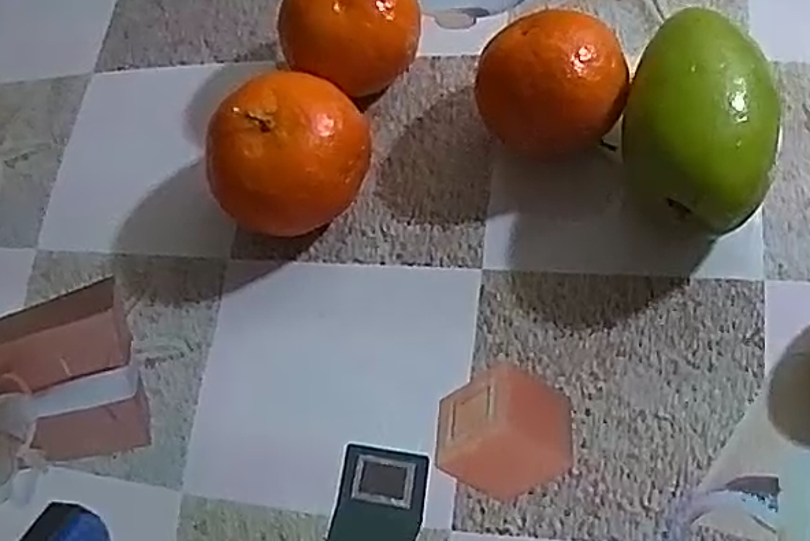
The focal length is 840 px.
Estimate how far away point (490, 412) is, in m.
0.184
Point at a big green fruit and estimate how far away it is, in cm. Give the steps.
Location: (701, 119)
Edges: (630, 90), (777, 145)
Apparent span = sqrt((777 - 630)**2 + (145 - 90)**2) = 157 px
True span ~ 3.3 cm
Distance = focal length * true span / apparent span = 840 * 3.3 / 157 = 17.7 cm
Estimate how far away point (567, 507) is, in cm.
17.2
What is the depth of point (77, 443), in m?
0.199
